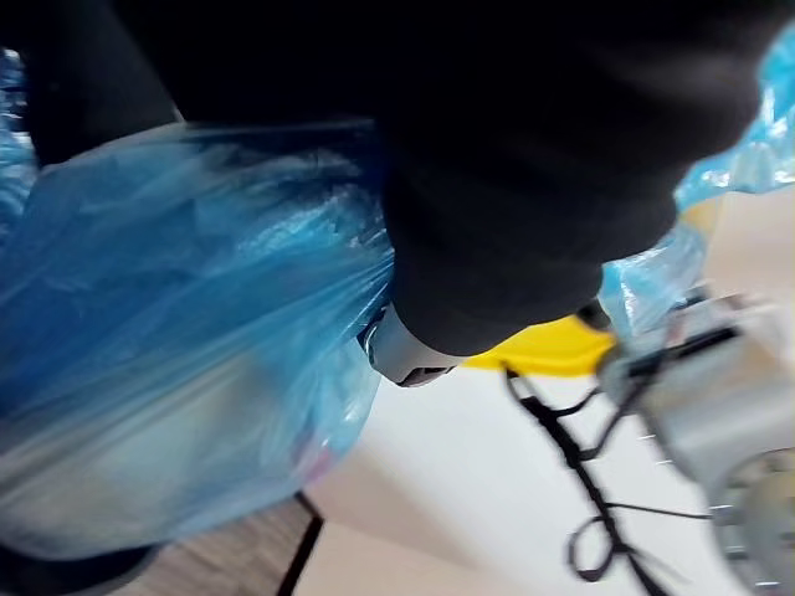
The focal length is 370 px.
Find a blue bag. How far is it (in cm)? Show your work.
Position in the image: (194, 273)
Edges: (195, 129), (195, 530)
Size in the image = 530 − 129 = 401 px
Physical size ≈ 10.7 cm
Distance = focal length × physical size / size in the image = 370 × 10.7 / 401 = 9.9 cm
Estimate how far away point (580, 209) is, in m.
0.062
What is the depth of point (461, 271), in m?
0.073
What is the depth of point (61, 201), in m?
0.088
